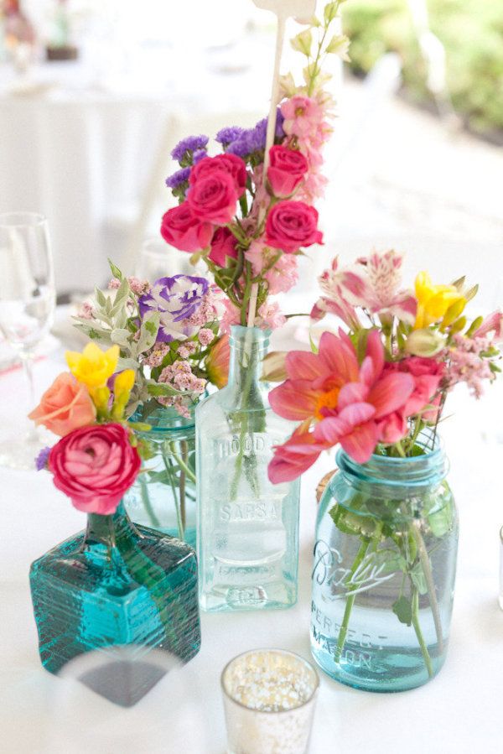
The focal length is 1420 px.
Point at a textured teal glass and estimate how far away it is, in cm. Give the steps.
Pixel: (243, 490)
Opposite edges: (238, 326), (248, 608)
Span in pixels = √((248 − 238)² + (608 − 326)²) = 282 px
Physical span ≈ 20.2 cm
Depth = focal length × physical span / span in pixels = 1420 × 20.2 / 282 = 101.7 cm
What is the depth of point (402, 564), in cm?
92.8
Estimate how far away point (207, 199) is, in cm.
88.5
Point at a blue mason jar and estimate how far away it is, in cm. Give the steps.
Pixel: (384, 569)
Opposite edges: (371, 690), (427, 431)
Span in pixels = √((427 − 371)² + (690 − 431)²) = 265 px
Physical span ≈ 17.6 cm
Depth = focal length × physical span / span in pixels = 1420 × 17.6 / 265 = 94.3 cm
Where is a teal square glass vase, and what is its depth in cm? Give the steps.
Pixel: (116, 597)
Opposite edges: (33, 600), (196, 592)
Span in pixels = √((196 − 33)² + (600 − 592)²) = 163 px
Physical span ≈ 10.9 cm
Depth = focal length × physical span / span in pixels = 1420 × 10.9 / 163 = 95.0 cm
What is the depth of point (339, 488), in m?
0.944
